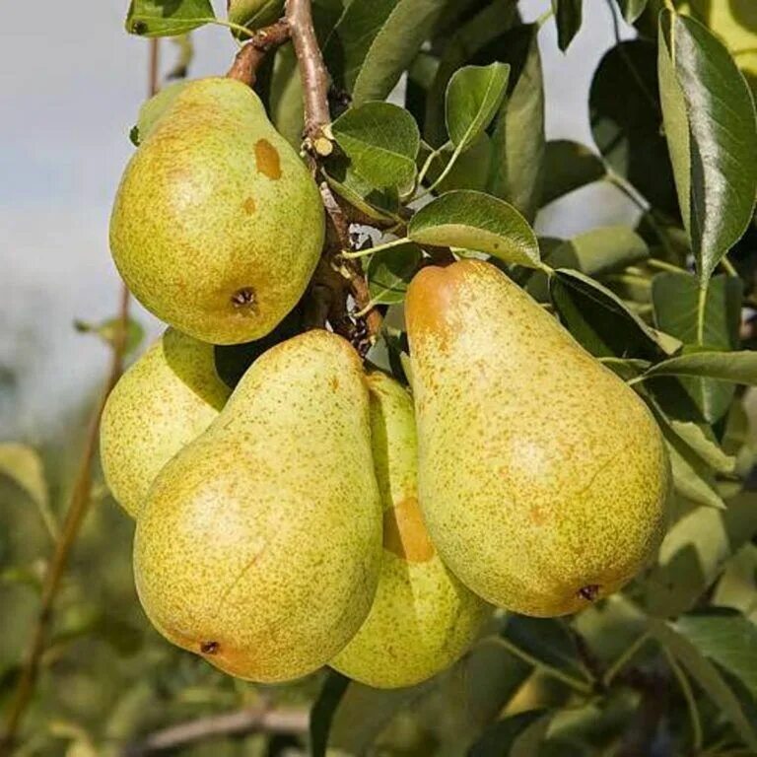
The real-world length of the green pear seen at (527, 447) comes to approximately nine centimetres.
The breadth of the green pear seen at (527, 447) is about six centimetres.
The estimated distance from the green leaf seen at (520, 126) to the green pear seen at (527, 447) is fifteen centimetres.
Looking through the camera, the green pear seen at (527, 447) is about fifty-seven centimetres away.
